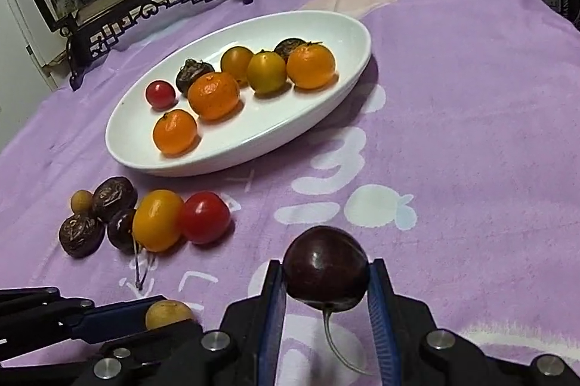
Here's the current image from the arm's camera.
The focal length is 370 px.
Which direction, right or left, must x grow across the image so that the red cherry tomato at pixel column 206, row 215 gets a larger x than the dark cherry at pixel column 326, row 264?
left
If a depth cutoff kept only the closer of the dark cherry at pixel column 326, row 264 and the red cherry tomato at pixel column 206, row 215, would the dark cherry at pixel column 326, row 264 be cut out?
no
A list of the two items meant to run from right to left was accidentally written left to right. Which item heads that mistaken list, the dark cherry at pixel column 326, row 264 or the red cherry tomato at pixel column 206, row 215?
the red cherry tomato
